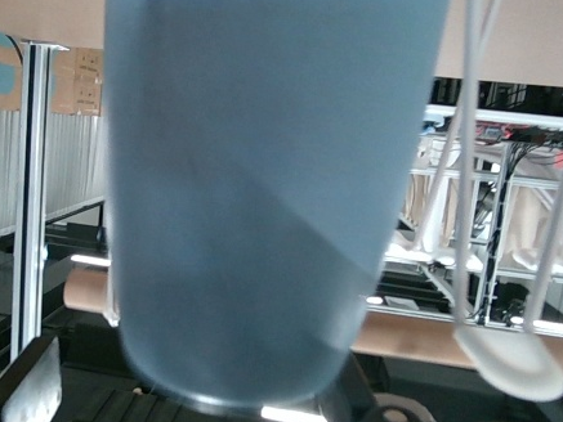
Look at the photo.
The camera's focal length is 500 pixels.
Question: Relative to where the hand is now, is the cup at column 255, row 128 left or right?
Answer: right

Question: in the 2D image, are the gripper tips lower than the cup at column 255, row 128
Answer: yes

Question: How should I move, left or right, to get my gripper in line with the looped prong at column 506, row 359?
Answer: right

